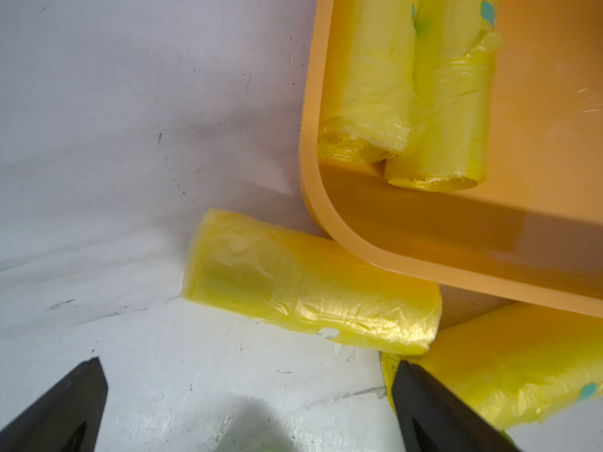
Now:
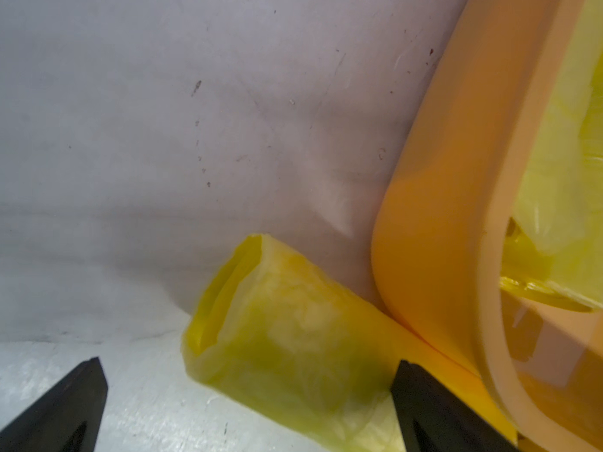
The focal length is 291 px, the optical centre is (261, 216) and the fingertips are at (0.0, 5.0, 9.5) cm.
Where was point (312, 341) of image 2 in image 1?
[243, 256]
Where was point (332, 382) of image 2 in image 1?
[264, 277]
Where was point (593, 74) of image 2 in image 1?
[413, 18]
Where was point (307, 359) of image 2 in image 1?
[241, 267]
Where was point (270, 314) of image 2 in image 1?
[212, 248]
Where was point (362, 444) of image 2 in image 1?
[301, 315]
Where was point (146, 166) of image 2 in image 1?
[144, 195]
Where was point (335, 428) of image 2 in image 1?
[278, 308]
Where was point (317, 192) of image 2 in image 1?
[259, 172]
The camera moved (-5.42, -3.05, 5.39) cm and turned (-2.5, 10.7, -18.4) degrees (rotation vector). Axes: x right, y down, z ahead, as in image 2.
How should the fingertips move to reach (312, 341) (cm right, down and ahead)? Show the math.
Match in image 1: (243, 256)
Lens distortion: small
Corrected for the turn = (243, 256) rotated by (2.5, -10.7, 18.4) degrees = (178, 228)
Shift in x = 178 - 312 = -134 px
Pixels from centre = 178 - 261 = -83 px
Depth = (focal length * move right - pixels from centre * move ahead) / shift = (291 * (-5.42) - (-83) * 5.39) / (-134) = (-1577.22 - (-447.37)) / (-134) = -1129.85 / (-134) = 8.4 cm
Right of the camera ≈ 1.5 cm
Down from the camera ≈ 3.4 cm
From the fingertips = (right, down, depth) - fingertips = (1.5, 3.4, 8.4) - (0.0, 5.0, 9.5) = (1.5, -1.6, -1.1) cm
Between the fingers? no
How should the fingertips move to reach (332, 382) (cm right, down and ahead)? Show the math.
Match in image 1: (264, 277)
Lens distortion: small
Corrected for the turn = (264, 277) rotated by (2.5, -10.7, 18.4) degrees = (192, 254)
Shift in x = 192 - 332 = -140 px
Pixels from centre = 192 - 261 = -69 px
Depth = (focal length * move right - pixels from centre * move ahead) / shift = (291 * (-5.42) - (-69) * 5.39) / (-140) = (-1577.22 - (-371.91)) / (-140) = -1205.31 / (-140) = 8.6 cm
Right of the camera ≈ 2.1 cm
Down from the camera ≈ 4.7 cm
From the fingertips = (right, down, depth) - fingertips = (2.1, 4.7, 8.6) - (0.0, 5.0, 9.5) = (2.1, -0.3, -0.9) cm
Between the fingers? maybe
